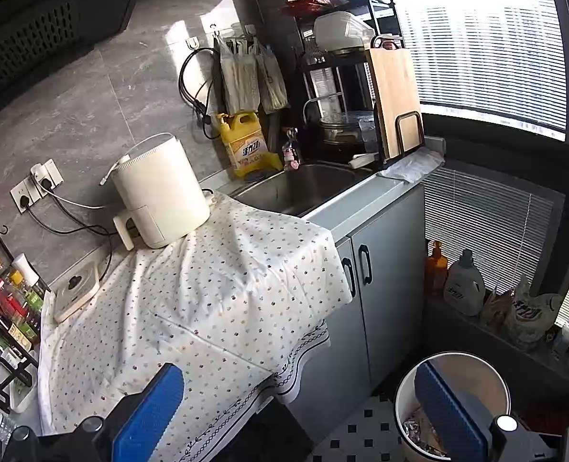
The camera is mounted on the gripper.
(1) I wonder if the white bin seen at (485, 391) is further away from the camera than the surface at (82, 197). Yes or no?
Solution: No
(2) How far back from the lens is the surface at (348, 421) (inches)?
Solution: 40.5 inches
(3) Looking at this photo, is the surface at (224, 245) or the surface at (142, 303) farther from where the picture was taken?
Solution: The surface at (224, 245)
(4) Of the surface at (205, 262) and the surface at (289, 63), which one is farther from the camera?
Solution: The surface at (289, 63)
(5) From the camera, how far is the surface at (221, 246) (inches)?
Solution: 25.9 inches
